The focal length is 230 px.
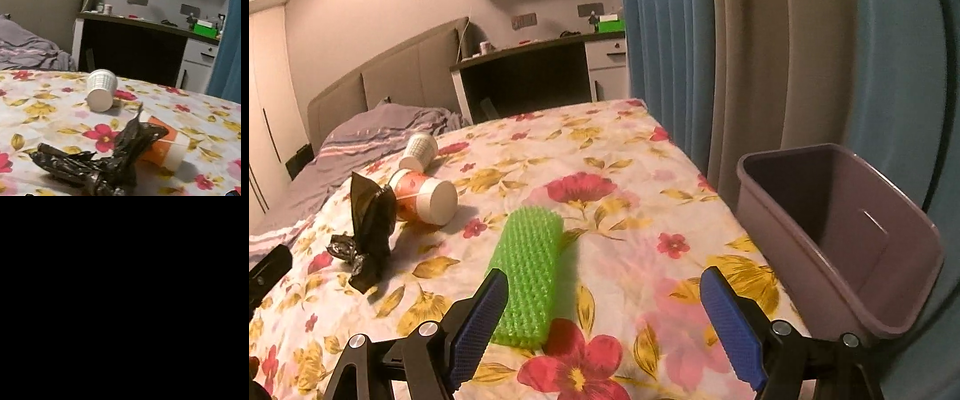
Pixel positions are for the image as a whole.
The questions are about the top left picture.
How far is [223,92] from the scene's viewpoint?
4.062 feet

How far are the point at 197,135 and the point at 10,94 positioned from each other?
410 mm

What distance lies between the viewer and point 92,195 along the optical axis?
0.719 ft

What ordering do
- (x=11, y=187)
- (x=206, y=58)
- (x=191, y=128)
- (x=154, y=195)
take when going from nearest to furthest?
(x=11, y=187)
(x=154, y=195)
(x=191, y=128)
(x=206, y=58)

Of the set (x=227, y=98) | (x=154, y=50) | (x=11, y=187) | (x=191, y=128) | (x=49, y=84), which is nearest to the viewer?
(x=11, y=187)

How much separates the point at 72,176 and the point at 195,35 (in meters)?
1.35

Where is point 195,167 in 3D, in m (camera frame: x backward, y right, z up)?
(-0.321, 0.116, -0.104)

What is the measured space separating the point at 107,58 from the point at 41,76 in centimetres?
118.4

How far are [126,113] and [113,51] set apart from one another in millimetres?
1309

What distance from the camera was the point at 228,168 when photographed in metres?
0.33

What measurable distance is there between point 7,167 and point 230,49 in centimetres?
129.4

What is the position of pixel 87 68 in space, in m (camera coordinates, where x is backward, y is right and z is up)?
(-1.676, -0.246, 0.222)

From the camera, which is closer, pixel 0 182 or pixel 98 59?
pixel 0 182

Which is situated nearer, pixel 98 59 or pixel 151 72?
pixel 151 72

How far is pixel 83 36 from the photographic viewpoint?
1463 millimetres

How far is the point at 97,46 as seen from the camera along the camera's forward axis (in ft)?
5.79

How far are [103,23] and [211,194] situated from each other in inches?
62.62

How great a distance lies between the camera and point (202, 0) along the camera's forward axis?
180.9cm

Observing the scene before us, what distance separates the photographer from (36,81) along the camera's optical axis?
561 millimetres

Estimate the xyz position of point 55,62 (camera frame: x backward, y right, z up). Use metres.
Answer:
(-1.360, -0.401, 0.231)

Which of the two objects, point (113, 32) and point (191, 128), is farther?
point (113, 32)

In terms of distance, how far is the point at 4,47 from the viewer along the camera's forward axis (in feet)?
4.56

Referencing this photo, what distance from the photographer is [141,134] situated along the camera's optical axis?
237 millimetres
